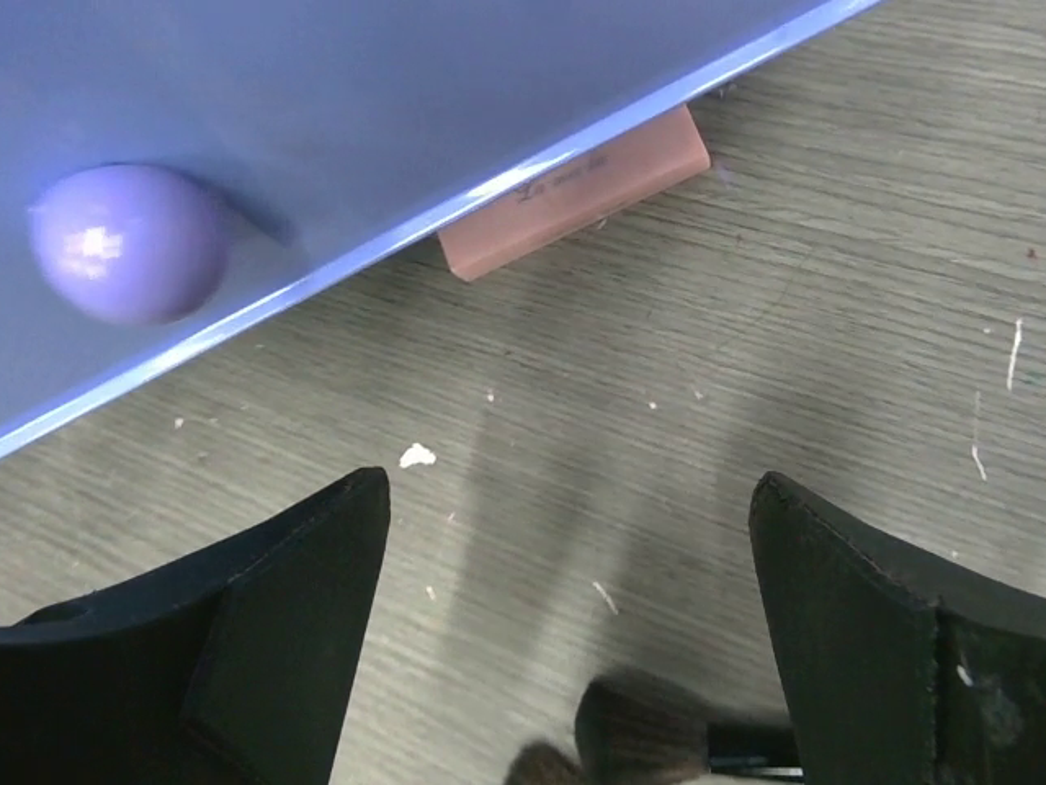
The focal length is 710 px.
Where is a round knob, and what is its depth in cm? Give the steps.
Pixel: (126, 219)
Opposite edges: (129, 165), (129, 324)
Span in the image = 324 − 165 = 159 px
Actual span ≈ 1.7 cm
Depth = focal length × actual span / span in the image = 710 × 1.7 / 159 = 7.6 cm
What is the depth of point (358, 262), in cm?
11.1
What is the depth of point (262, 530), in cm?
10.6
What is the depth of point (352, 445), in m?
0.20
